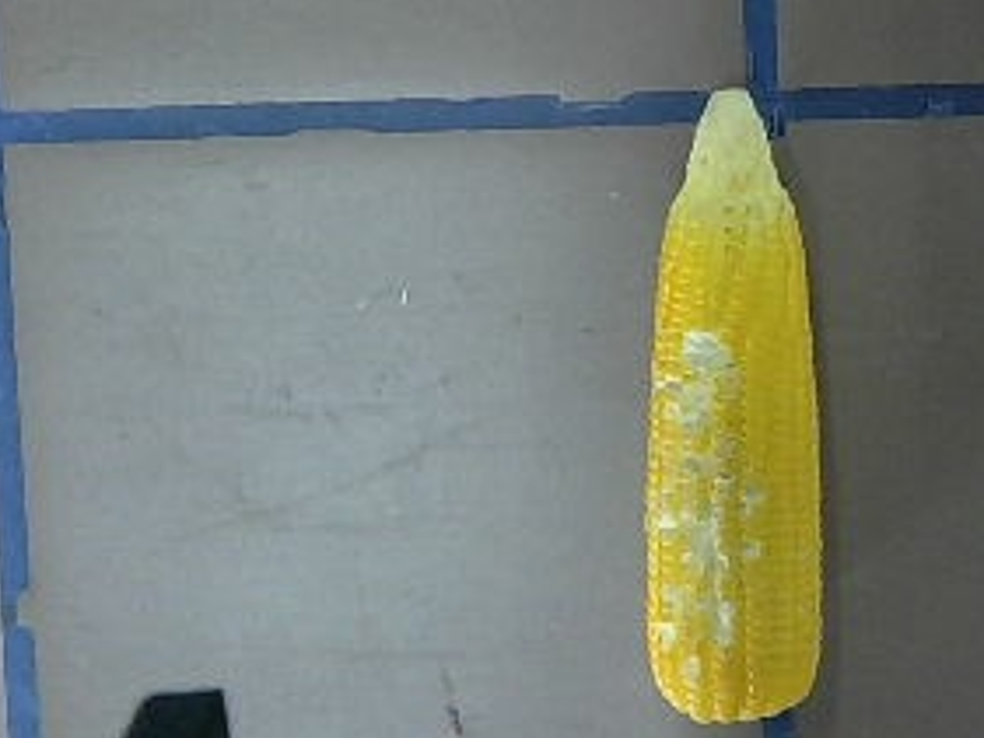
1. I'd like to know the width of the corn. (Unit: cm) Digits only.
4.8
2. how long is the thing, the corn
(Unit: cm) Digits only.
18.6
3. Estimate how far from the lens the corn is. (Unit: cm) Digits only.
47.5
